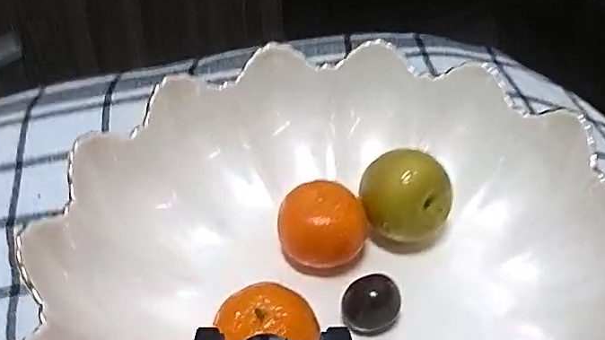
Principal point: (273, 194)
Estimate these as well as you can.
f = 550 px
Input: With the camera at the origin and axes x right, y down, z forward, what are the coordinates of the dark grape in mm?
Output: (44, 44, 239)
